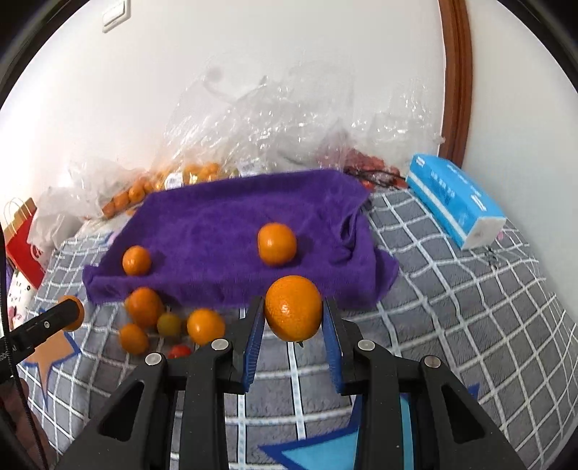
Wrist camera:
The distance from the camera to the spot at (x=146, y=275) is 23 cm.
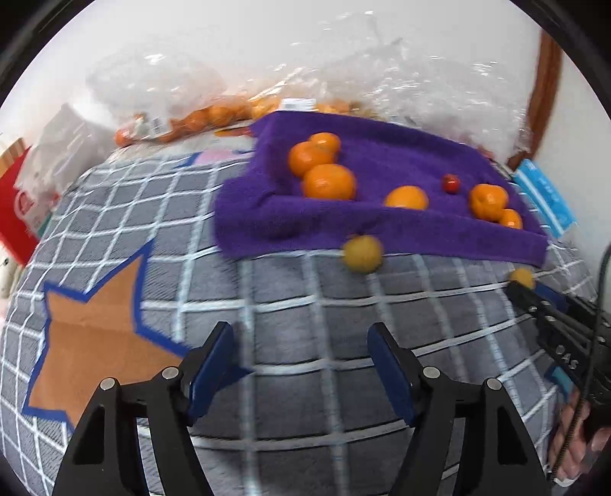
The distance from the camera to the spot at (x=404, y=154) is 27 cm.
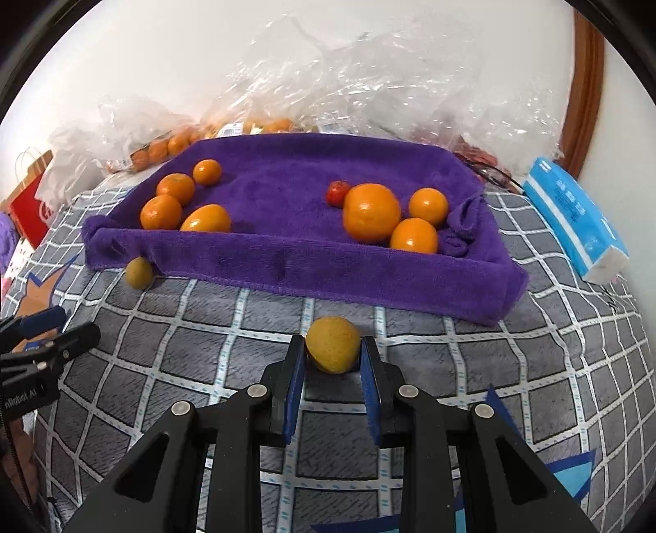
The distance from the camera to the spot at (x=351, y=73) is 25 cm.
